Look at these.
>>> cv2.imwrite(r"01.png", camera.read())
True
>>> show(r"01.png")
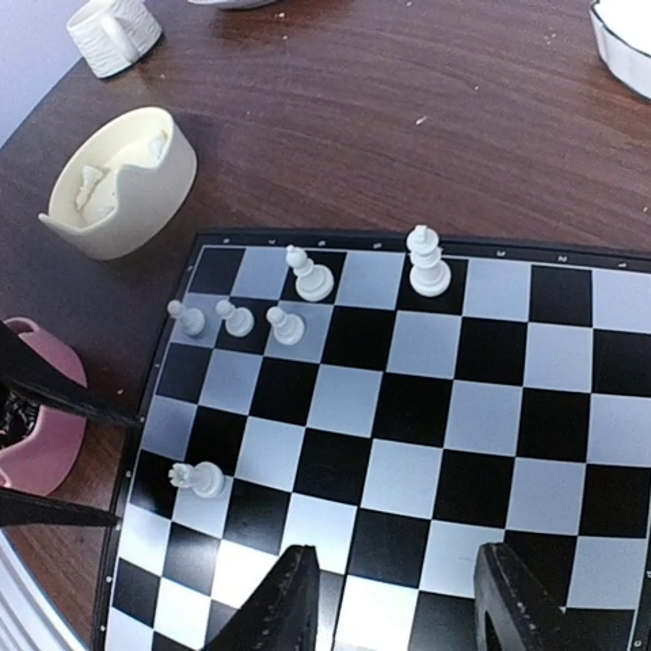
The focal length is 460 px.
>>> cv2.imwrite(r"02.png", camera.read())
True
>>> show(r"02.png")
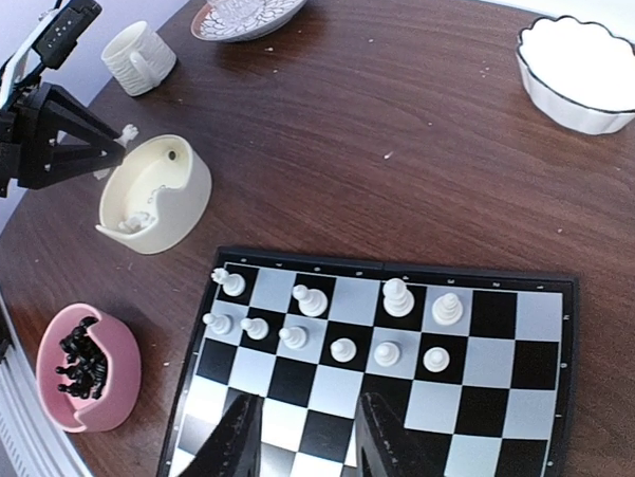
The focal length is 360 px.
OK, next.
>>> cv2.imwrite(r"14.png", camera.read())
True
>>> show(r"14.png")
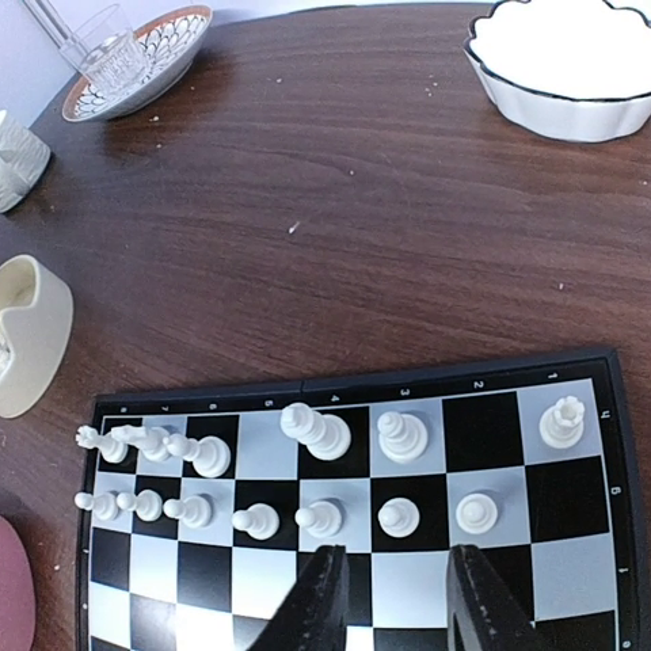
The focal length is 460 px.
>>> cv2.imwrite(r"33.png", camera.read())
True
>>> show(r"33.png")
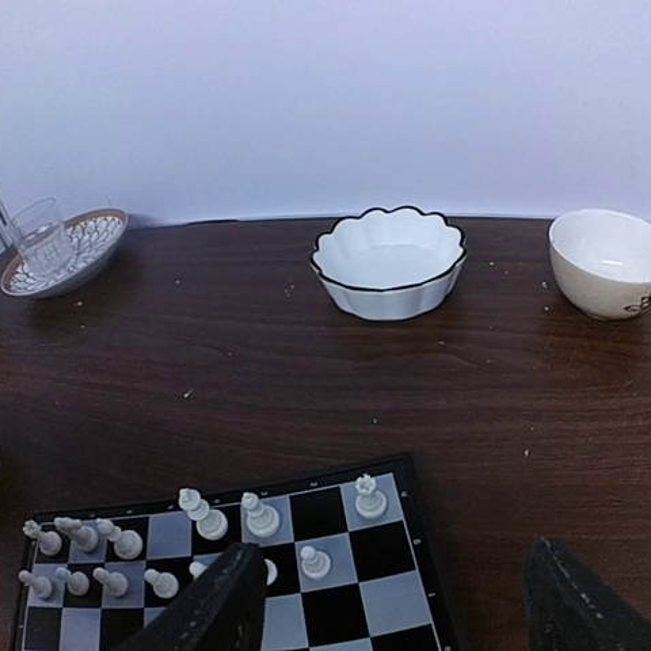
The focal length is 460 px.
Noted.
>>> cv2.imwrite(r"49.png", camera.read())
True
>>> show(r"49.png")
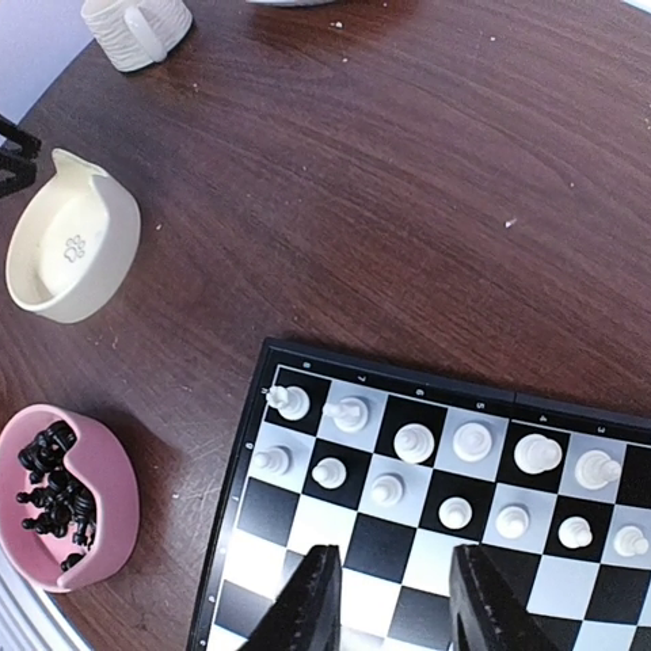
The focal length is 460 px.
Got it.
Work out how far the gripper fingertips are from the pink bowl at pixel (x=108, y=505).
about 8.5 inches
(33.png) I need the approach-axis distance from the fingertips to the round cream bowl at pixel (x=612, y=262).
about 12.6 inches
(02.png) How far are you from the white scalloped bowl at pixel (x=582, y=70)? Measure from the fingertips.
about 15.3 inches
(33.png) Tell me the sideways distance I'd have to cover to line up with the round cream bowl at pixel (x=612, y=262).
right 8.2 inches
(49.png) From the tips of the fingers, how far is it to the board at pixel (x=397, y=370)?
about 5.9 inches
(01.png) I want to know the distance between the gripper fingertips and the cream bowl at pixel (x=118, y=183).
about 11.1 inches
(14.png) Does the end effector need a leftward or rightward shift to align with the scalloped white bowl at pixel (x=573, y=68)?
right
